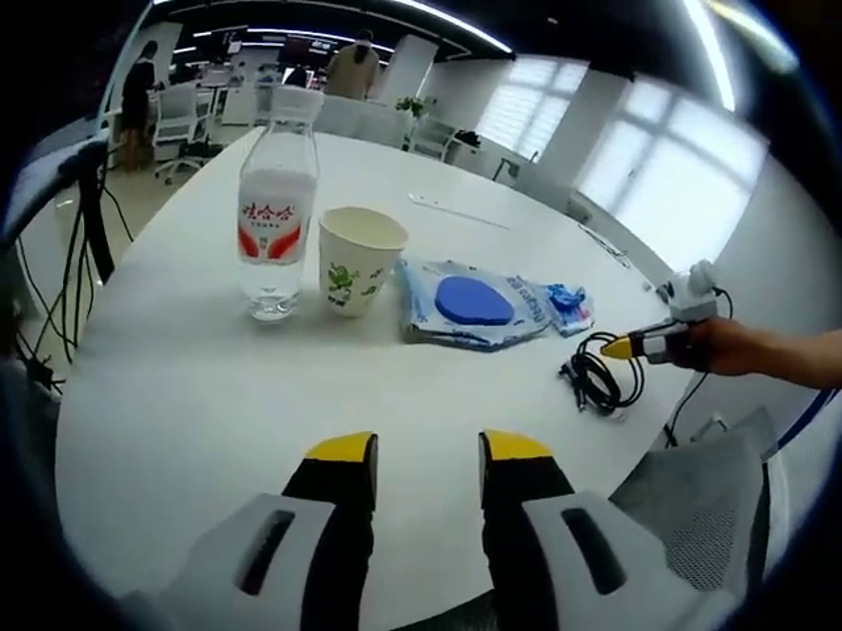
Is the bottle at a smaller or larger distance from the camera than the paper cup? Say closer or farther.

closer

left or right: which way should the bottle move to be centred horizontally in the shot?

right

